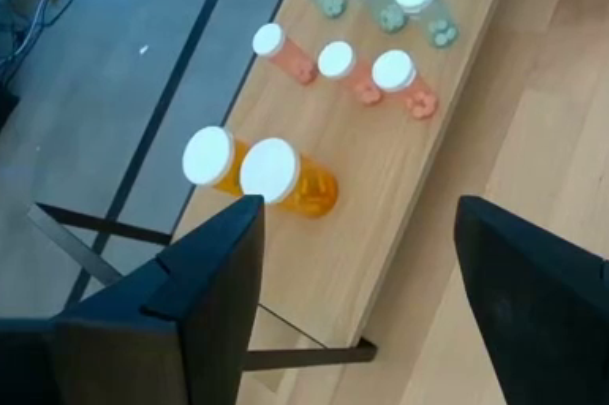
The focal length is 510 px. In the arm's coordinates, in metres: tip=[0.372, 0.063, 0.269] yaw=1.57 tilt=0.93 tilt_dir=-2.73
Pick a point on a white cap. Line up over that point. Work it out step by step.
White cap: at (268, 177)
Going straight down, the gripper lands at: (537, 343)
Error right in the image ≈ -0.134 m
Error up in the image ≈ 0.100 m
Image right, in the arm's axes = (cos(yaw), sin(yaw)) = (cos(1.57), sin(1.57)) = (0.001, 1.000)
Image up, in the arm's axes = (-sin(yaw), cos(yaw)) = (-1.000, 0.001)
Move = error right × image right + error up × image up = -0.134 × (0.001, 1.000) + 0.100 × (-1.000, 0.001) = (-0.100, -0.134) m
Target = tip + move = (0.372, 0.063) + (-0.100, -0.134) = (0.272, -0.071) m
Distance to move = √((-0.100)² + (-0.134)²) = 0.167 m
Lined up before the move (within 0.02 m)? 0.167 ≥ 0.02, so no
